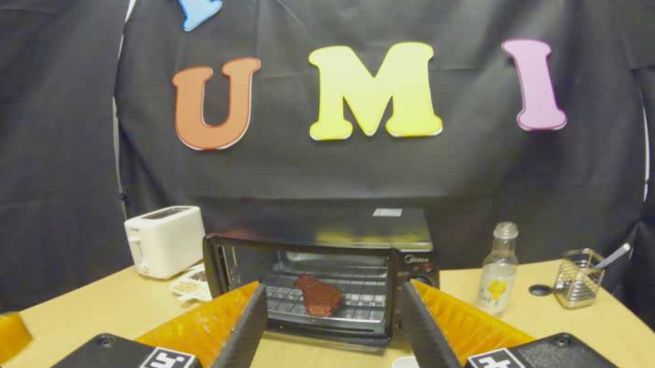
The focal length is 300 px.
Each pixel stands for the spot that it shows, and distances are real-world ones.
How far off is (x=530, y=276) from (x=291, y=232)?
0.582m

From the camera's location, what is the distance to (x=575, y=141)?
612 millimetres

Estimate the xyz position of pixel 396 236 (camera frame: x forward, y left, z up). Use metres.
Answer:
(0.406, -0.097, -0.085)

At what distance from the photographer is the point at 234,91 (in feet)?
2.631

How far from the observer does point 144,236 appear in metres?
0.599

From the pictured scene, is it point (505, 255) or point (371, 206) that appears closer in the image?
point (505, 255)

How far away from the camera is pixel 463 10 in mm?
668

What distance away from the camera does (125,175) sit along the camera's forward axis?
2.830ft

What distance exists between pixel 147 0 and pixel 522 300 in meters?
1.491

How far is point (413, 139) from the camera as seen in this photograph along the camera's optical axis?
29.23 inches

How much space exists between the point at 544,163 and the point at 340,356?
724 mm

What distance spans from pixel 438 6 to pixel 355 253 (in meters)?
0.816

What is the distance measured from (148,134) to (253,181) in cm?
40.8

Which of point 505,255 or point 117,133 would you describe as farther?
point 117,133

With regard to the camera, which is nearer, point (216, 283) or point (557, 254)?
point (216, 283)

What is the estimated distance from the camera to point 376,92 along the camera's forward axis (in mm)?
759

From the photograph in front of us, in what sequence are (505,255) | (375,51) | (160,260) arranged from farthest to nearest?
(375,51) → (160,260) → (505,255)

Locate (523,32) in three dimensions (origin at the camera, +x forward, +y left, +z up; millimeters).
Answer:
(621, -576, 496)

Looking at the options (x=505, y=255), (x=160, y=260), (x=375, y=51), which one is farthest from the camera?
(x=375, y=51)

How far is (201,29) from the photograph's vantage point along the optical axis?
779 mm

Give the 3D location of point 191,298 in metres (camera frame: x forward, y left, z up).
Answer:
(0.524, 0.278, -0.269)

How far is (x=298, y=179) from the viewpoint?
2.662 feet

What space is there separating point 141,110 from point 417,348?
1.023 metres
